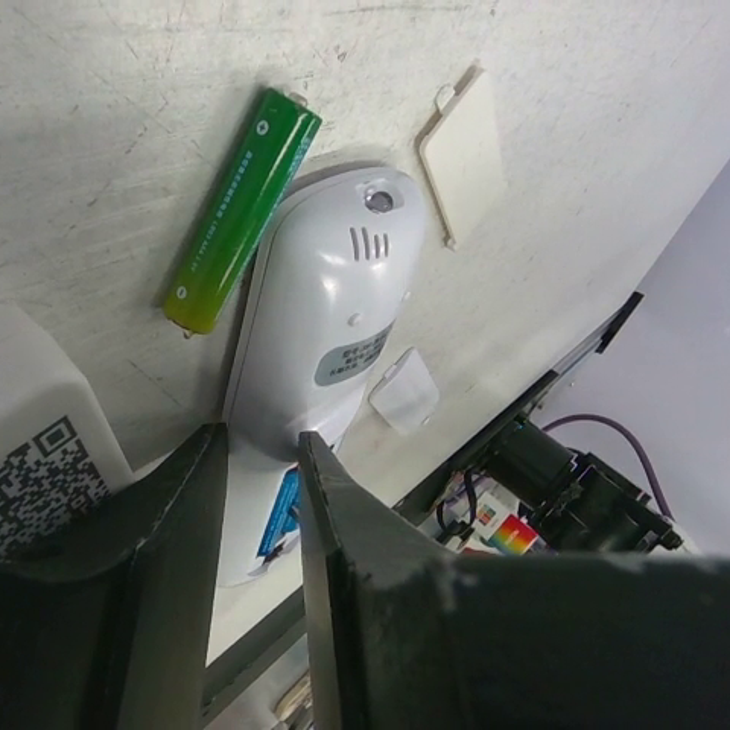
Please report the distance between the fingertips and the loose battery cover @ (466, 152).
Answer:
3.6in
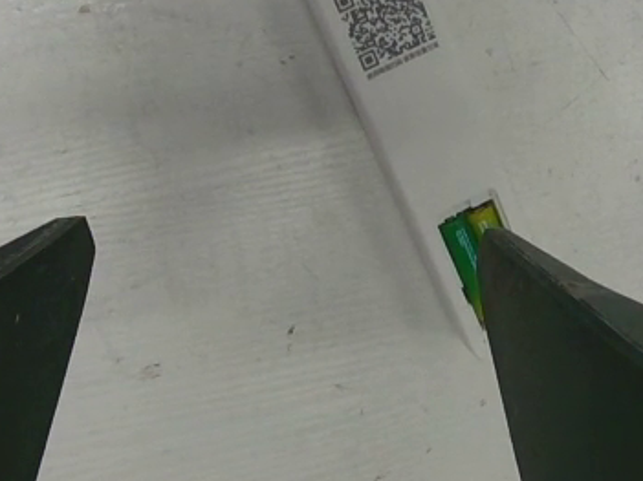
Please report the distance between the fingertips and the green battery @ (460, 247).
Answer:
4.5in
